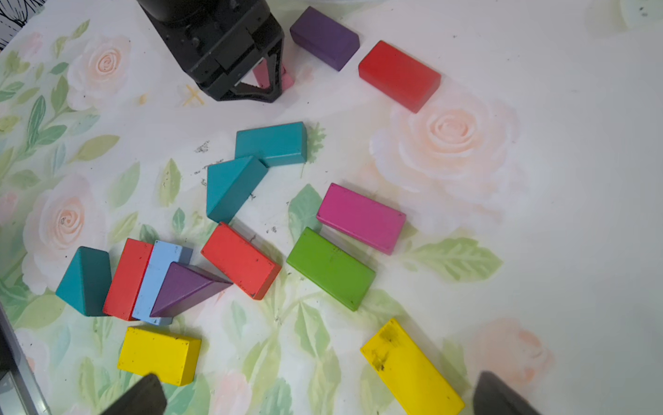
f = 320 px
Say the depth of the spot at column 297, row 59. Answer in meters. 0.29
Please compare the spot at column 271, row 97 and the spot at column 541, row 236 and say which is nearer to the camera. spot at column 541, row 236
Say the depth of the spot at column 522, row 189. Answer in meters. 0.22
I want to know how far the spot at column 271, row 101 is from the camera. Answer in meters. 0.28
